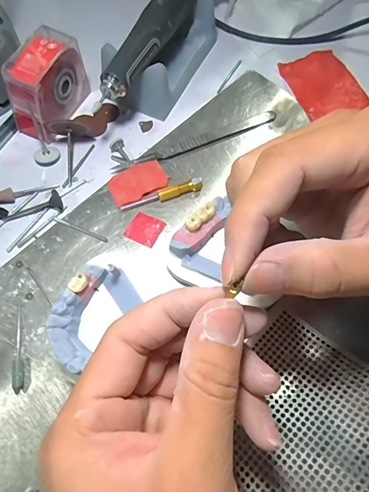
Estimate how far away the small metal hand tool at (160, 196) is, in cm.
25.7
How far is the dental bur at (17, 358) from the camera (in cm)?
21.7
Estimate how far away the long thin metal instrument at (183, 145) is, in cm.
27.8
